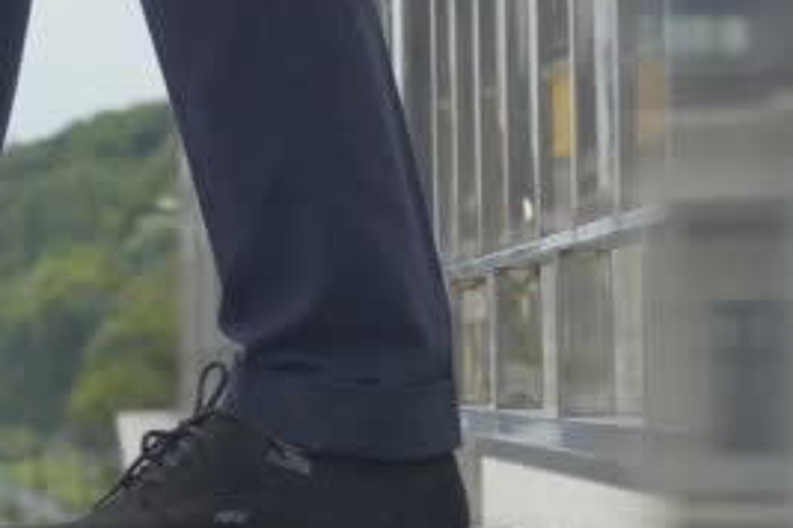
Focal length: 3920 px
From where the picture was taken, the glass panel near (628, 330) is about 2.76 m away.
